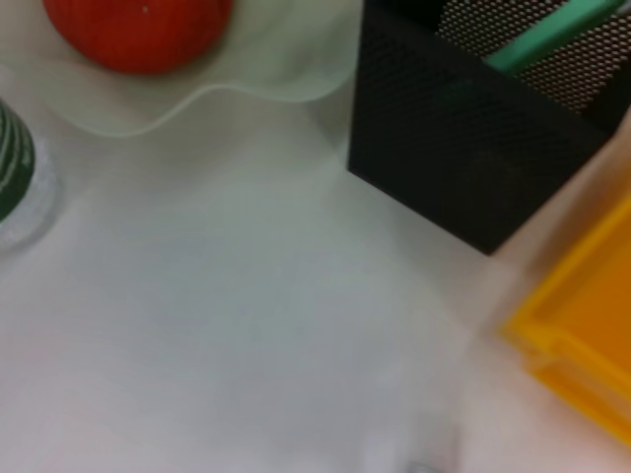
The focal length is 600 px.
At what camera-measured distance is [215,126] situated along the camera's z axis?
261 millimetres

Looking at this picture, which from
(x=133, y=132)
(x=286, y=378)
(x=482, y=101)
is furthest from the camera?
(x=286, y=378)

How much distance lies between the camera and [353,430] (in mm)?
224

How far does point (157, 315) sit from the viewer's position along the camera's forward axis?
236 mm

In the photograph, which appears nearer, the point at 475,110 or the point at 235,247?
the point at 475,110

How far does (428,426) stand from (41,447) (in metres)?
0.14

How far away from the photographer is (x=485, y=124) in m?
0.17

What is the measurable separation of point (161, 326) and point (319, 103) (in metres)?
0.12

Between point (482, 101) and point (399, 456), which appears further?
point (399, 456)

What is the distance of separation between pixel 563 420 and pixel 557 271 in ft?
0.29

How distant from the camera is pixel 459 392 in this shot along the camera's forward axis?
0.23 m

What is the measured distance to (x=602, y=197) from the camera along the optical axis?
254 mm

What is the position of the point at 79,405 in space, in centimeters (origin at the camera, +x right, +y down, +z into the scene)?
(-9.1, 6.3, 22.6)

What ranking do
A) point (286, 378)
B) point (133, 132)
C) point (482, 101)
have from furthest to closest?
point (286, 378) → point (133, 132) → point (482, 101)

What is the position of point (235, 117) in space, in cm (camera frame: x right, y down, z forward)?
(-3.8, -5.3, 26.3)

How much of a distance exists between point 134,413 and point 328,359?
7.5 cm

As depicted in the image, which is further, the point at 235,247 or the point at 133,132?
the point at 235,247

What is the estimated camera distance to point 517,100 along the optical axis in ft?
0.49

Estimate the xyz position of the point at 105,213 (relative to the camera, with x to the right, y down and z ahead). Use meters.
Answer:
(-0.090, -0.010, 0.249)

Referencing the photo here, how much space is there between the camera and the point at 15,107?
26.3 cm

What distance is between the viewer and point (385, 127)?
0.20 metres

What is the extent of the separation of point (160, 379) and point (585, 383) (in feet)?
0.49

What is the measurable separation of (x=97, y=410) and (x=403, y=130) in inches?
5.99
